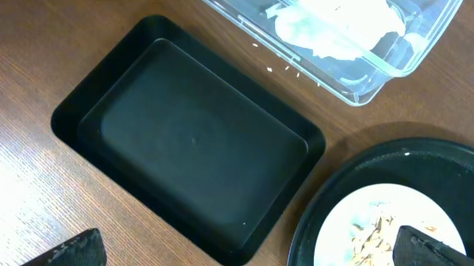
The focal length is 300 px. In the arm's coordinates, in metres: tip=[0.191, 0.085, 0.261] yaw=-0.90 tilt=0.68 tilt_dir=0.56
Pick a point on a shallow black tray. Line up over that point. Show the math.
Shallow black tray: at (209, 150)
Spot straight below the gripper: (230, 215)
Error right in the picture ≈ -0.027 m
Error up in the picture ≈ 0.078 m
Picture right, in the arm's axes = (cos(yaw), sin(yaw)) = (cos(-0.90), sin(-0.90)) = (0.622, -0.783)
Picture up, in the arm's axes = (-sin(yaw), cos(yaw)) = (0.783, 0.622)
Move = error right · picture right + error up · picture up = -0.027 · (0.622, -0.783) + 0.078 · (0.783, 0.622) = (0.044, 0.070) m
Target = tip + move = (0.191, 0.085) + (0.044, 0.070) = (0.235, 0.155) m
Length of the move = √(0.044² + 0.070²) = 0.083 m
Lined up to begin with (within 0.02 m)? 0.083 ≥ 0.02, so no
